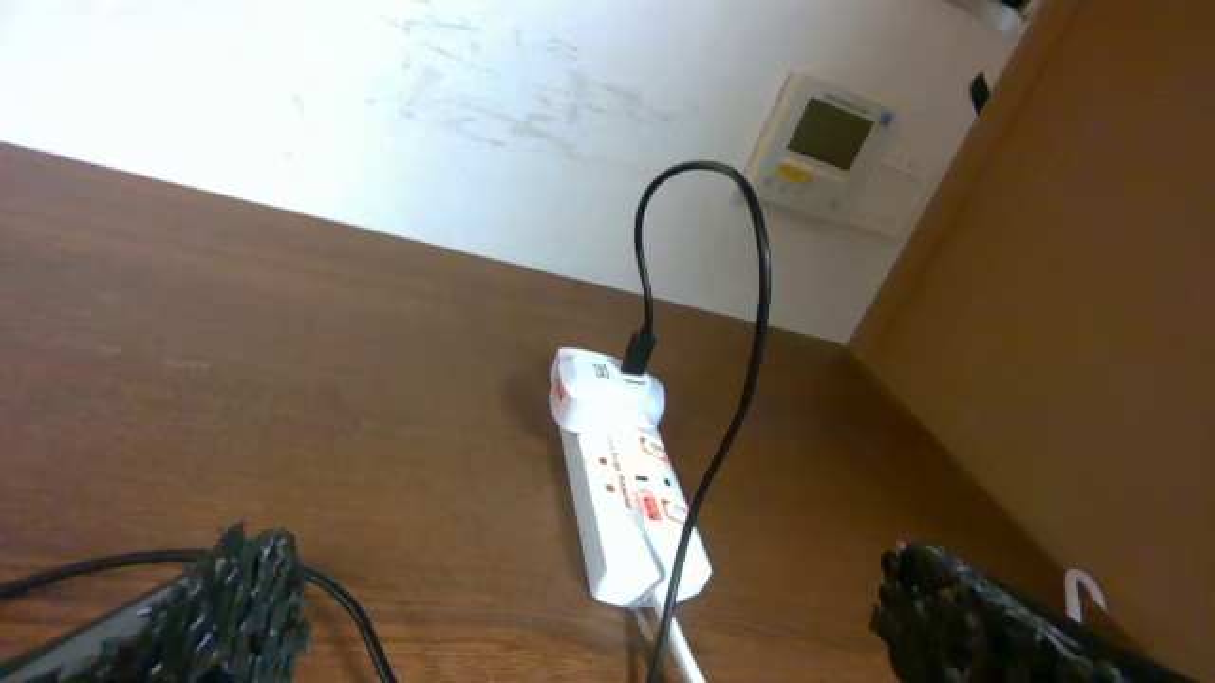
What distance is the wall thermostat near <817, 164> from the camera at? A rough figure will do. Spell it out. sixty-five centimetres
Confirm or deny: the wall thermostat near <817, 164> is wider than 20 centimetres. True or false? false
